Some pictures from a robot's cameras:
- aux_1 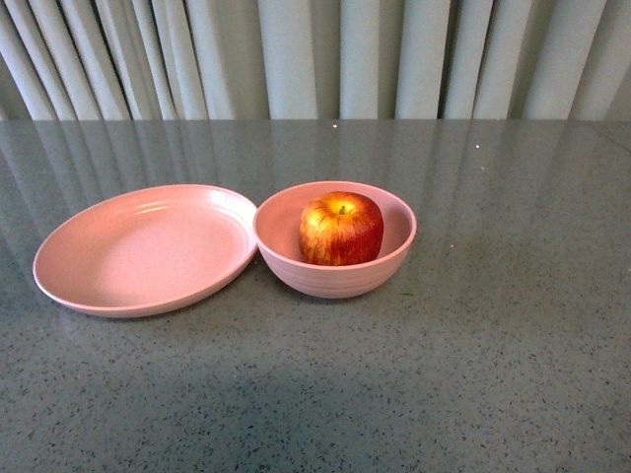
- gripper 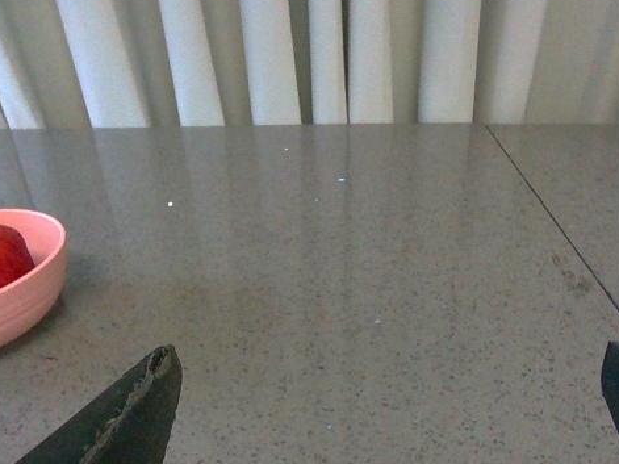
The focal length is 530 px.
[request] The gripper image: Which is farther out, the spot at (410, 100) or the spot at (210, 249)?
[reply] the spot at (410, 100)
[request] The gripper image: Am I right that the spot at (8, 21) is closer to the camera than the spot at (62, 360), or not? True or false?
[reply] false
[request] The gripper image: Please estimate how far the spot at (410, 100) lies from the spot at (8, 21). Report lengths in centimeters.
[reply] 55 centimetres
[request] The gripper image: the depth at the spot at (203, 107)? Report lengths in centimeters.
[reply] 73 centimetres
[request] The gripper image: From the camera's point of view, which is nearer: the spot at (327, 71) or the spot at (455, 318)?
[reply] the spot at (455, 318)
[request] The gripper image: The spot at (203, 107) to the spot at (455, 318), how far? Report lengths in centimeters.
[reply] 51 centimetres
